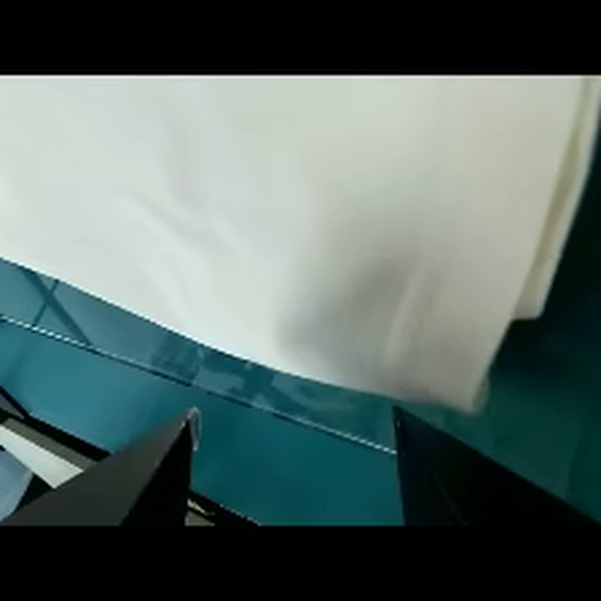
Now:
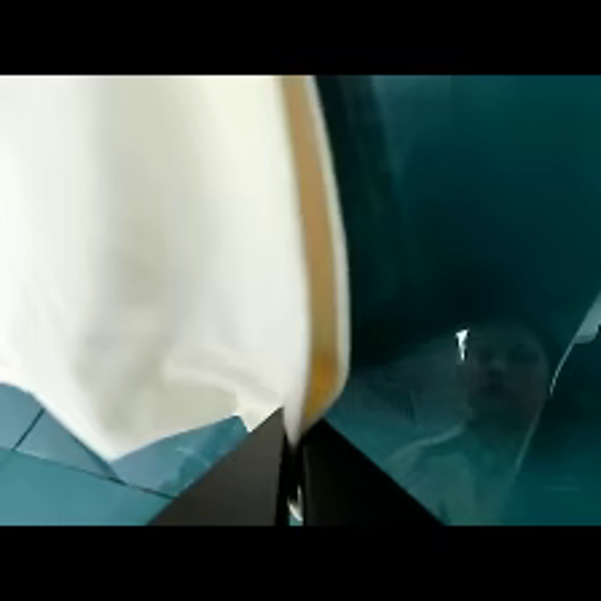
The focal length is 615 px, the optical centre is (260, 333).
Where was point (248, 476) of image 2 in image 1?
on the gripper
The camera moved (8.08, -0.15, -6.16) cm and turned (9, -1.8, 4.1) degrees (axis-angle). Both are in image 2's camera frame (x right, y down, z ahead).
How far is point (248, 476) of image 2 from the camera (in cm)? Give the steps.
Same point in image 1: it moves with the camera, so can't triangulate
Depth by eye ≈ 12.1 cm
